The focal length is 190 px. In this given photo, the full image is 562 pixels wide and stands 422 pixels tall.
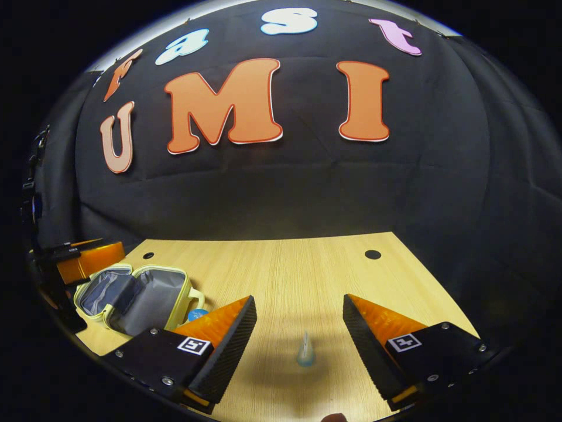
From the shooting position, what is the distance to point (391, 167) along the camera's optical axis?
0.516m

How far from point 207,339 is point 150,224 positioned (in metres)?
0.784

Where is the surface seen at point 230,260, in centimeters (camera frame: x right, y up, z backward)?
(-16.5, -18.1, -58.1)

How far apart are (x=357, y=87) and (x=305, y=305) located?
0.672 meters

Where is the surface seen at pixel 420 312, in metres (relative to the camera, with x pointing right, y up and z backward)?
(0.308, -0.258, -0.276)

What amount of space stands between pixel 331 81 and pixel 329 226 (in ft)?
1.760

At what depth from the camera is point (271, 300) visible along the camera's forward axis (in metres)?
0.403

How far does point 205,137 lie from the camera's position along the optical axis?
49.1cm

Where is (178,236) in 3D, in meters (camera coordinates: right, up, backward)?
(-0.429, -0.115, -0.696)

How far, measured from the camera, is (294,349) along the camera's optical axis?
0.863 feet

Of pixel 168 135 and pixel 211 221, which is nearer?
pixel 168 135

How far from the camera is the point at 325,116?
0.455m

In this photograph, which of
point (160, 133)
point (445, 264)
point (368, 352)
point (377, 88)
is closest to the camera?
point (368, 352)

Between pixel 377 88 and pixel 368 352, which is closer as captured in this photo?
pixel 368 352

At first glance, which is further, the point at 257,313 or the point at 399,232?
the point at 399,232

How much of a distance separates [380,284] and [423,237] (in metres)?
0.412

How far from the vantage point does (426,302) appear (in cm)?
29.5

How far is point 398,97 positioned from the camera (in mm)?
396

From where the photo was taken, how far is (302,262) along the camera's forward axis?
53.8 cm

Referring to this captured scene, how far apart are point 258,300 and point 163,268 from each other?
0.965 ft

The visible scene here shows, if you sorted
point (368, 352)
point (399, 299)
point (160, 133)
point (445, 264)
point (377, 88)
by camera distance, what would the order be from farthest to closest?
point (445, 264) → point (160, 133) → point (377, 88) → point (399, 299) → point (368, 352)

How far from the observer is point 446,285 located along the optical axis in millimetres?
614

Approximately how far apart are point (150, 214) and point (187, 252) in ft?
0.792
